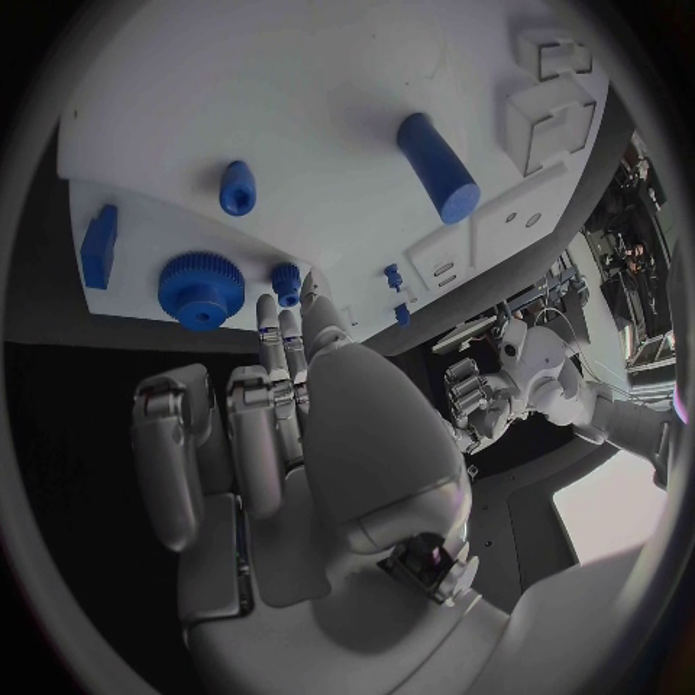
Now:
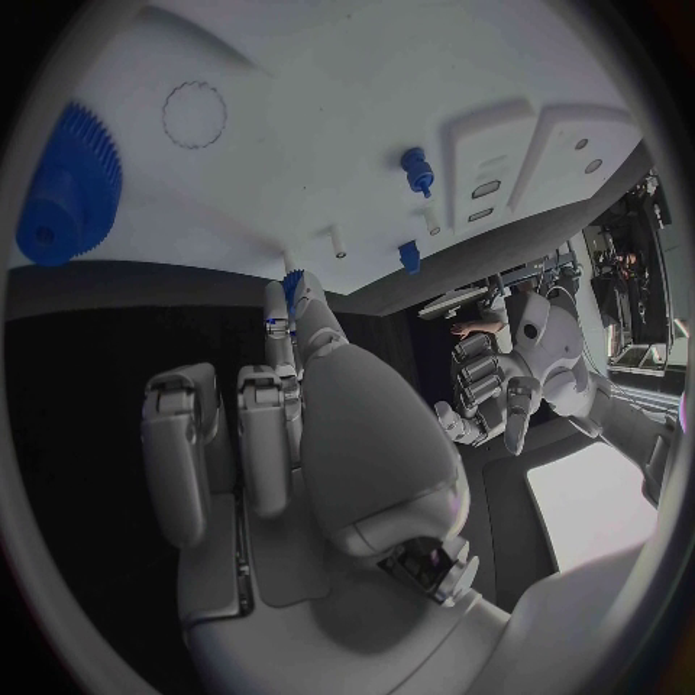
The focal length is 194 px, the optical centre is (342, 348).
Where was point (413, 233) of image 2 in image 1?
[403, 299]
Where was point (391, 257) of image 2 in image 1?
[389, 315]
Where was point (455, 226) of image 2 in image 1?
[431, 291]
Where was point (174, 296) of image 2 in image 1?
[241, 348]
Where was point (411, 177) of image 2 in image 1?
[390, 281]
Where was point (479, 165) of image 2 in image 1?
[432, 262]
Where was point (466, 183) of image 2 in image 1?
[427, 272]
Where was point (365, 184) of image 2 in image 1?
[365, 286]
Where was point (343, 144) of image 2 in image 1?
[351, 274]
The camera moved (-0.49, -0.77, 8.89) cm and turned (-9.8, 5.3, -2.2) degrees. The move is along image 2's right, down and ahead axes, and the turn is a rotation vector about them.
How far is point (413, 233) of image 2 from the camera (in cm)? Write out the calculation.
In image 1: (403, 299)
Lens distortion: too large to triangulate
Depth: about 16.6 cm
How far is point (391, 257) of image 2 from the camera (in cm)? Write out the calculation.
In image 1: (389, 315)
Lens distortion: too large to triangulate
Depth: about 20.8 cm
